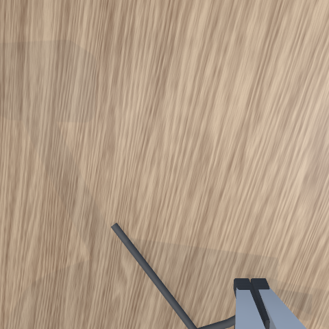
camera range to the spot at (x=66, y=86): 0.189 m
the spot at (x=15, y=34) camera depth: 0.197 m
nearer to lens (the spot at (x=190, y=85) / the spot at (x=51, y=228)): the spot at (x=190, y=85)
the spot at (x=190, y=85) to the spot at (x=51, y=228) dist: 0.140 m
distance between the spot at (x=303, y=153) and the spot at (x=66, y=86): 0.142 m
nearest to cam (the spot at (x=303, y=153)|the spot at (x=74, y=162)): the spot at (x=303, y=153)
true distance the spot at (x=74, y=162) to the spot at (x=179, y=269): 0.094 m
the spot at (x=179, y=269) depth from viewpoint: 0.181 m
